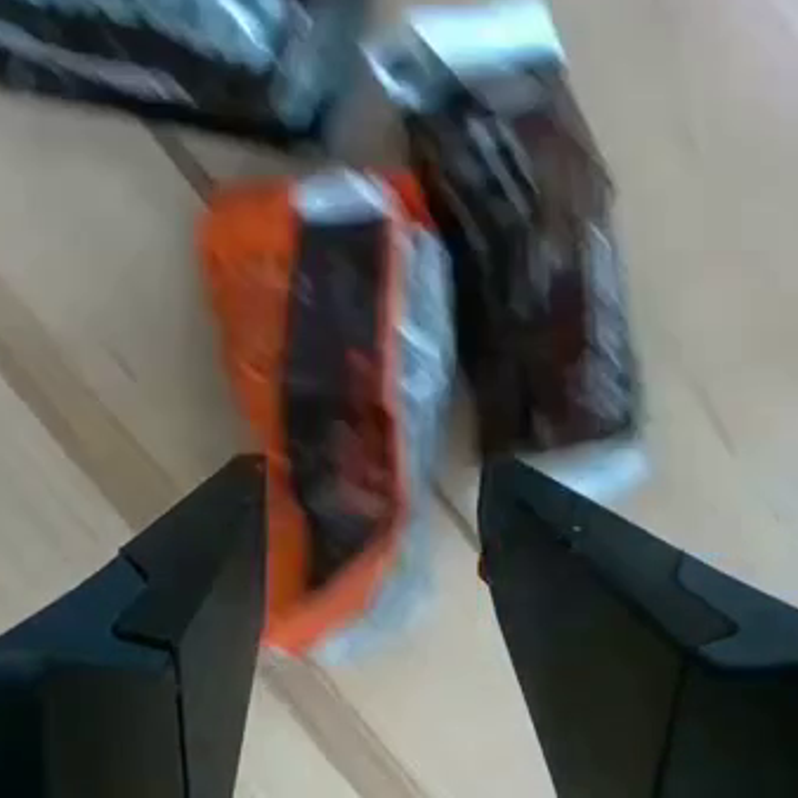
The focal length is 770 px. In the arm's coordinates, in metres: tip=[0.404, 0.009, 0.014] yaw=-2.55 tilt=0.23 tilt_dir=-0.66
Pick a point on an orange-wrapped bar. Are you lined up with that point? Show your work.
Orange-wrapped bar: pixel (331, 442)
Where the gripper would land: (395, 499)
Error right in the picture ≈ -0.009 m
Error up in the picture ≈ 0.008 m
Picture right, in the arm's axes = (cos(yaw), sin(yaw)) = (cos(-2.55), sin(-2.55)) = (-0.830, -0.558)
Picture up, in the arm's axes = (-sin(yaw), cos(yaw)) = (0.558, -0.830)
Move = error right × picture right + error up × picture up = -0.009 × (-0.830, -0.558) + 0.008 × (0.558, -0.830) = (0.012, -0.002) m
Target = tip + move = (0.404, 0.009) + (0.012, -0.002) = (0.416, 0.007) m
Length of the move = √(0.012² + (-0.002)²) = 0.012 m
Lined up (within 0.02 m)? 0.012 < 0.02, so yes
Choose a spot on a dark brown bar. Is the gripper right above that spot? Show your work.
Dark brown bar: pixel (525, 279)
Where the gripper would land: (395, 499)
Error right in the picture ≈ 0.018 m
Error up in the picture ≈ 0.030 m
Picture right, in the arm's axes = (cos(yaw), sin(yaw)) = (cos(-2.55), sin(-2.55)) = (-0.830, -0.558)
Picture up, in the arm's axes = (-sin(yaw), cos(yaw)) = (0.558, -0.830)
Move = error right × picture right + error up × picture up = 0.018 × (-0.830, -0.558) + 0.030 × (0.558, -0.830) = (0.002, -0.035) m
Target = tip + move = (0.404, 0.009) + (0.002, -0.035) = (0.406, -0.026) m
Length of the move = √(0.002² + (-0.035)²) = 0.035 m
Lined up (within 0.02 m)? 0.035 ≥ 0.02, so no
